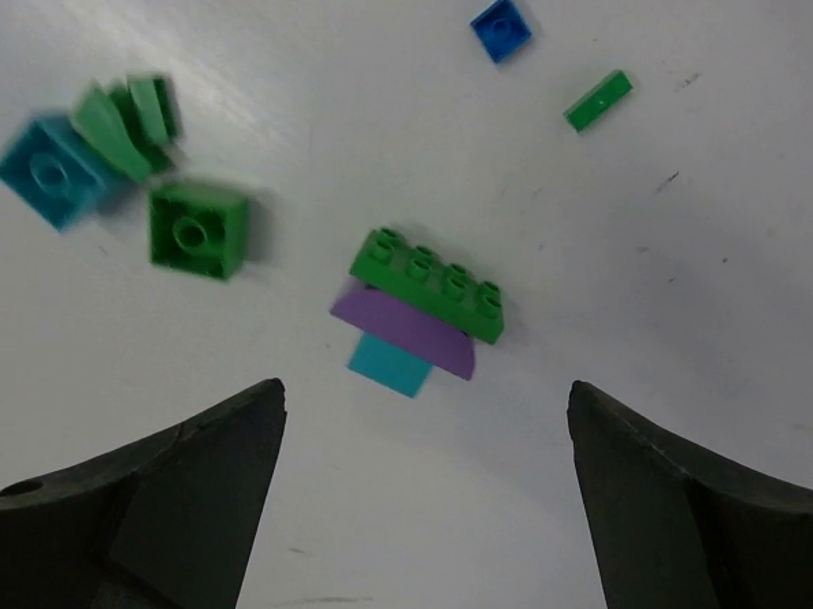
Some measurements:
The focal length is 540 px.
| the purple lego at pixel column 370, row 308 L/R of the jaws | left |
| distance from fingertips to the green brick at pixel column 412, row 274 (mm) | 69 |
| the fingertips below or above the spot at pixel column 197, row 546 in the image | above |
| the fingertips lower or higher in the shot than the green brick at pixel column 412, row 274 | lower |
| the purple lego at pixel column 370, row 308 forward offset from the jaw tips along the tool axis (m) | 0.057 |
